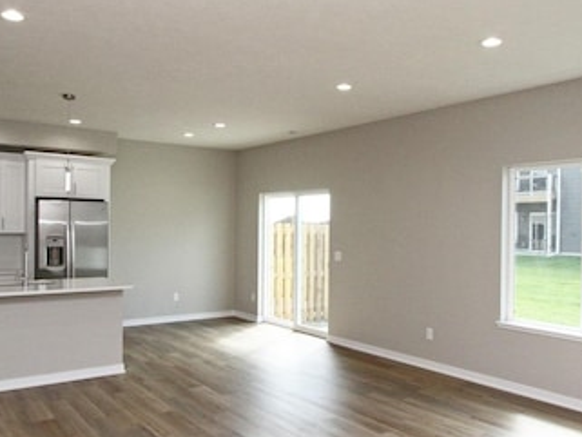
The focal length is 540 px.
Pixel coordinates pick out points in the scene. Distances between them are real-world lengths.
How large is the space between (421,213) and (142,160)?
441 centimetres

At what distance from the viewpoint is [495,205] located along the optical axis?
5.22 metres

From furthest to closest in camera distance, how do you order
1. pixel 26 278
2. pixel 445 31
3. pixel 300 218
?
pixel 300 218
pixel 26 278
pixel 445 31

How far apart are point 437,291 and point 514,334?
37.4 inches

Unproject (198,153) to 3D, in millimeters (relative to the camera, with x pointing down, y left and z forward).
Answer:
(-1040, 1503, 8779)

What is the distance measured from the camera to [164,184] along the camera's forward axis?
8.39 metres

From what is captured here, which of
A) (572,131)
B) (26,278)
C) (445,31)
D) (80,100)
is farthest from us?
(26,278)

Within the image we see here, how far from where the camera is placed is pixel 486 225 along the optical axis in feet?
17.4

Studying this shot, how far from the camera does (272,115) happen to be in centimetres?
626

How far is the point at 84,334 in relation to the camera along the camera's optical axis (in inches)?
211

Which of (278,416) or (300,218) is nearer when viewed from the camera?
(278,416)

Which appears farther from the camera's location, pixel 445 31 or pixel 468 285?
pixel 468 285

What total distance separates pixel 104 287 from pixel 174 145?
3.68 metres

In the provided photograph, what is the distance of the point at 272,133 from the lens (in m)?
7.43

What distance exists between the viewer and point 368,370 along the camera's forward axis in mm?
5663

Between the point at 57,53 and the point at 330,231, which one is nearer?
the point at 57,53

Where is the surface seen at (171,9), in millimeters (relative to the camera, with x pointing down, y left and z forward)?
(-1253, 725, 3322)

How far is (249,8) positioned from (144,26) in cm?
78

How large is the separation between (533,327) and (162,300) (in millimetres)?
5490

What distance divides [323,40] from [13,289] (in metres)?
3.65

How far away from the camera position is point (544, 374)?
15.5ft

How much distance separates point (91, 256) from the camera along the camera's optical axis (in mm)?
7126

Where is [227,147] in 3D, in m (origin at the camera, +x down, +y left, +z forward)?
(-1.14, 1.04, 8.88)
